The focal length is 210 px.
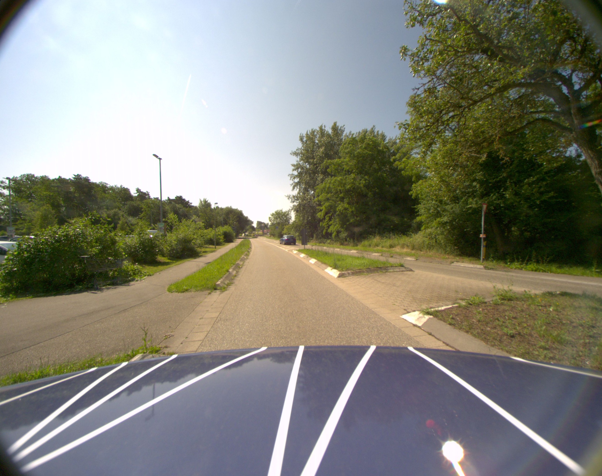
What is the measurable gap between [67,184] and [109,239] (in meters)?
88.1

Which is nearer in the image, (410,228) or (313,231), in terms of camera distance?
(410,228)

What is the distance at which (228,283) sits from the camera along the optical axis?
747cm

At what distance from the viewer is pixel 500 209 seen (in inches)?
431

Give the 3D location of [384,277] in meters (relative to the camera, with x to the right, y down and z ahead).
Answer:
(2.99, 1.35, 7.63)

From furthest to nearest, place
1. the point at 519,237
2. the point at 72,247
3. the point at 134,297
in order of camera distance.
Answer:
the point at 519,237, the point at 72,247, the point at 134,297

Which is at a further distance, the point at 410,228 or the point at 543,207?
the point at 410,228

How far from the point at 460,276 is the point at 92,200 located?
94.2 meters

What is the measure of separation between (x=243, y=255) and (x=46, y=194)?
8601cm

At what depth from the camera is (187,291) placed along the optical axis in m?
6.39

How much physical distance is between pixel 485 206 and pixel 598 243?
496 centimetres

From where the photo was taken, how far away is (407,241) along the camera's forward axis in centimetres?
1904

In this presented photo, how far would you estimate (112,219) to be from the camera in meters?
66.0

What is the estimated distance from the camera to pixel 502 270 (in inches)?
379

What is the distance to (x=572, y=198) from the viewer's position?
30.7 feet

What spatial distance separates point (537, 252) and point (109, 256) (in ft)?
75.2

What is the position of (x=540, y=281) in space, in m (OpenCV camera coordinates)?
(8.65, 1.48, 7.66)

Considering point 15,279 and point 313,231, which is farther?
point 313,231

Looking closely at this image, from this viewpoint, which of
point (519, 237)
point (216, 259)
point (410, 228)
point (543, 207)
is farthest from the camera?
point (410, 228)

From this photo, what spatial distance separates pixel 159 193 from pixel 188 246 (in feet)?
15.6

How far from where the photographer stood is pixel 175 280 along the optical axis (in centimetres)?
901

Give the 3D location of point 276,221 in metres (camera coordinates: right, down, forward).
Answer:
(-8.83, -6.40, 72.69)

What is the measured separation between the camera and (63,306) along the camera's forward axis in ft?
18.7
